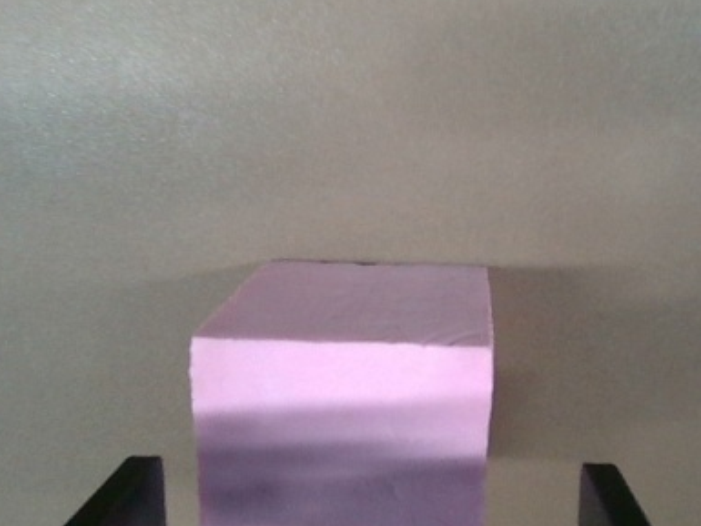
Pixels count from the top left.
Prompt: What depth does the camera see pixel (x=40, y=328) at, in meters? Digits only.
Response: 0.219

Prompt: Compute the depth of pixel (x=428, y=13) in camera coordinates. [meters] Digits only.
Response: 0.177

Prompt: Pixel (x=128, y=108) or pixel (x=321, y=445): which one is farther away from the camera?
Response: pixel (x=128, y=108)

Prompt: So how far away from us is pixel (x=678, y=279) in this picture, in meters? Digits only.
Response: 0.186

